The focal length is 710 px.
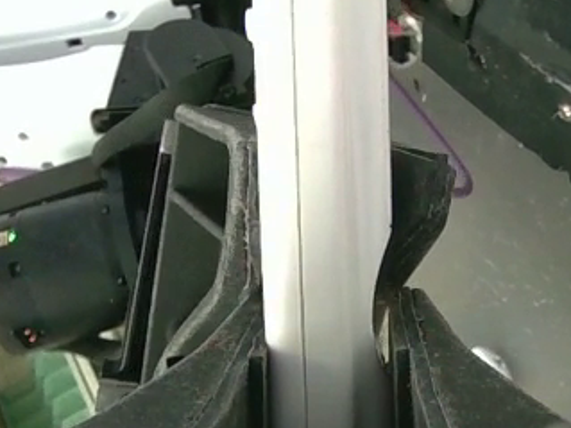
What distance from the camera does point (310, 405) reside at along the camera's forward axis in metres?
0.109

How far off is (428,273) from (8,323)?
45.1cm

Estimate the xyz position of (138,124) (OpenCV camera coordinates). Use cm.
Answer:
(-6.1, -3.8, 30.5)

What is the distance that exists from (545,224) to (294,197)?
0.379 m

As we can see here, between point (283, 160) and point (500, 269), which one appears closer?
point (283, 160)

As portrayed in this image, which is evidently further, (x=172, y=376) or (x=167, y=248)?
(x=167, y=248)

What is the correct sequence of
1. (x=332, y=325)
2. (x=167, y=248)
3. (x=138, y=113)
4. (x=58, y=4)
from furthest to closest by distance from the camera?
(x=58, y=4) → (x=138, y=113) → (x=167, y=248) → (x=332, y=325)

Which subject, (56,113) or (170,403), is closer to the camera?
(170,403)

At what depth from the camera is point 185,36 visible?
0.326 metres

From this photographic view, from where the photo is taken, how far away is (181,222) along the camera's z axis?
0.193 meters

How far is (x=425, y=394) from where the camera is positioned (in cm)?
8.3

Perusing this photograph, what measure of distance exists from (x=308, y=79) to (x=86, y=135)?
250 millimetres

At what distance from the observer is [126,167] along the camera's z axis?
1.002 ft

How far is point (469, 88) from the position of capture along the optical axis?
1.492ft

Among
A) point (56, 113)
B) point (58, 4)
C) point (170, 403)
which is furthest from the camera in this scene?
point (58, 4)

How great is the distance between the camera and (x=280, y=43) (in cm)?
10.7

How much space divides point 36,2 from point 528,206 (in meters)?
0.322

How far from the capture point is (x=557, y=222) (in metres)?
0.434

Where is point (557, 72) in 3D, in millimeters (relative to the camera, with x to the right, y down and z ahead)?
(151, -79, 374)

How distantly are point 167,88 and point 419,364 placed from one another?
239 mm

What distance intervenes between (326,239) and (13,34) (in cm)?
34.1

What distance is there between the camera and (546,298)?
0.486 meters

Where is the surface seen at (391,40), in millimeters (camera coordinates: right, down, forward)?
(80, -130, 520)
